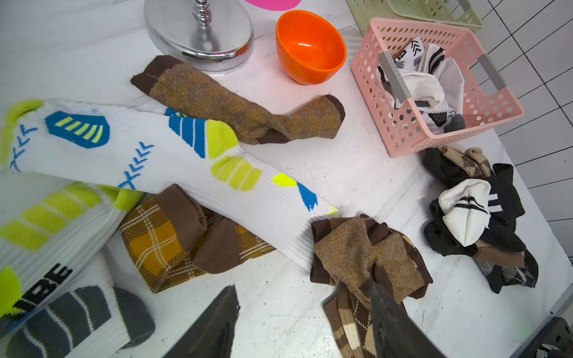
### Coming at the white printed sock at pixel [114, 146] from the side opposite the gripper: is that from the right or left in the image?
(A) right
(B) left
(B) left

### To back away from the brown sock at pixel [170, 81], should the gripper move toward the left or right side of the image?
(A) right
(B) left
(A) right

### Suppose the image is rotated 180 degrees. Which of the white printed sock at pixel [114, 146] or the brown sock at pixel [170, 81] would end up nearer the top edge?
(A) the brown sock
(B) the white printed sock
(B) the white printed sock

